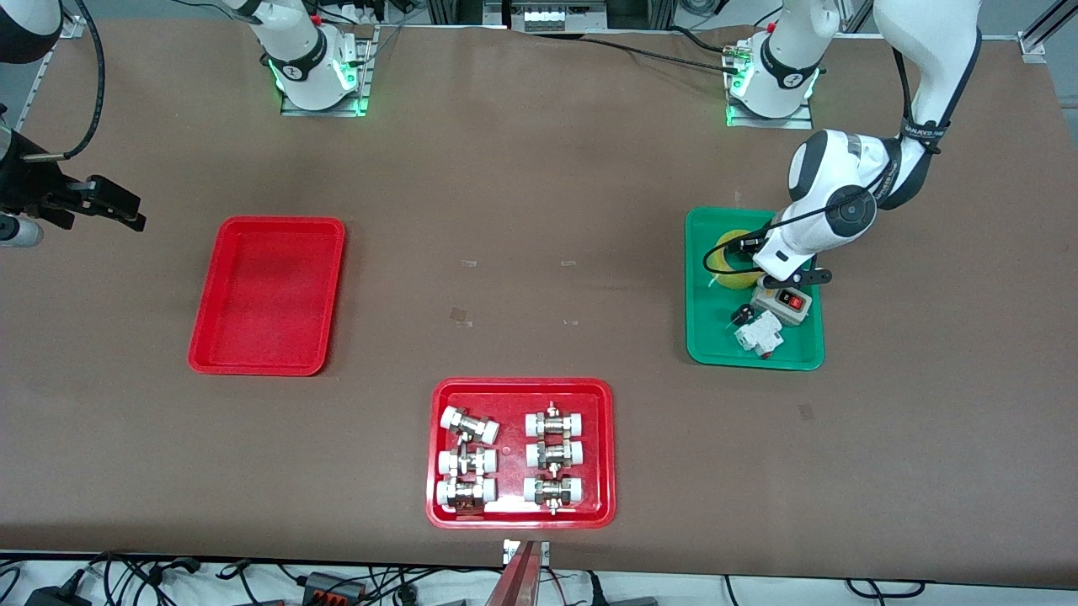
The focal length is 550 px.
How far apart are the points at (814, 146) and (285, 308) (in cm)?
99.5
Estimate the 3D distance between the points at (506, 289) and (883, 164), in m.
0.678
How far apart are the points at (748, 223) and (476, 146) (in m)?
0.619
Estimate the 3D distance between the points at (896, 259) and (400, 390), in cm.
105.2
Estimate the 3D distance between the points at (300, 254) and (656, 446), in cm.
81.9
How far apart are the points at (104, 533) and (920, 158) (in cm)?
146.1
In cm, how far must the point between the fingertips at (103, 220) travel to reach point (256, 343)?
42.2
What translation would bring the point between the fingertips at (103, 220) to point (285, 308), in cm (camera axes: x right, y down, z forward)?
4.9, 11.7, 40.3
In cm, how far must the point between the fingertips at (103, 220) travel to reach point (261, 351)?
42.6
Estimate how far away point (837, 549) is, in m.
0.968
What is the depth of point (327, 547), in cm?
97.1
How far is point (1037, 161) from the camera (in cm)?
122.6
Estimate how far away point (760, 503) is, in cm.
99.2
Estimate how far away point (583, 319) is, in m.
1.108
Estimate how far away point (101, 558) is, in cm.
97.1
